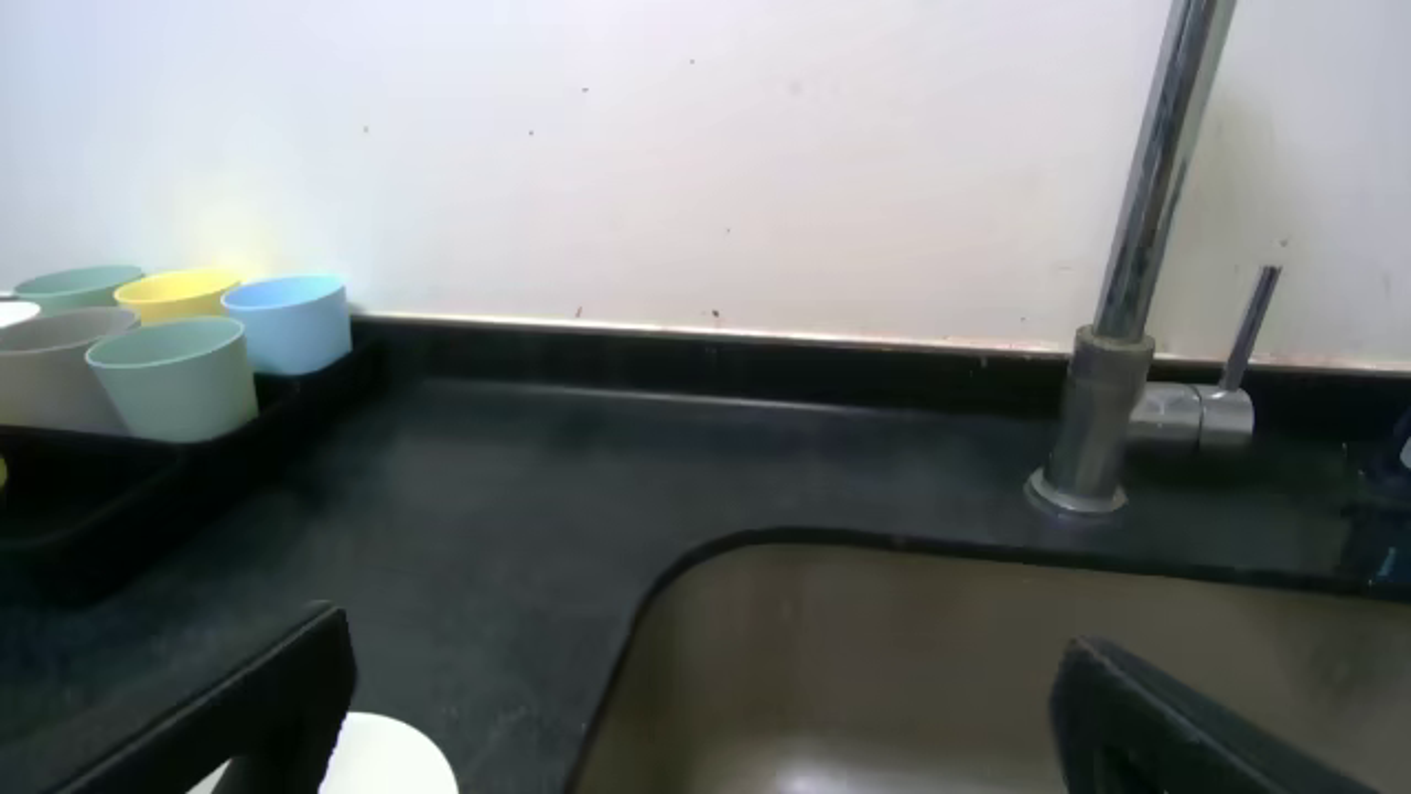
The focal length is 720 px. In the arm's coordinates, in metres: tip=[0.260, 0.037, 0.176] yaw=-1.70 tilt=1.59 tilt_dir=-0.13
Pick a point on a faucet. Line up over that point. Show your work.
Faucet: pixel (1147, 265)
Where the gripper would land: below the picture
Error right in the picture ~ 0.200 m
Error up in the picture ~ 0.255 m
Picture right, in the arm's axes = (cos(yaw), sin(yaw)) = (cos(-1.70), sin(-1.70)) = (-0.129, -0.992)
Picture up, in the arm's axes = (-sin(yaw), cos(yaw)) = (0.992, -0.129)
Move = error right * picture right + error up * picture up = 0.200 * (-0.129, -0.992) + 0.255 * (0.992, -0.129) = (0.227, -0.231) m
Target = tip + move = (0.260, 0.037) + (0.227, -0.231) = (0.487, -0.194) m
Length of the move = sqrt(0.227**2 + (-0.231)**2) = 0.324 m
Lined up to begin with (within 0.02 m)? 0.324 >= 0.02, so no
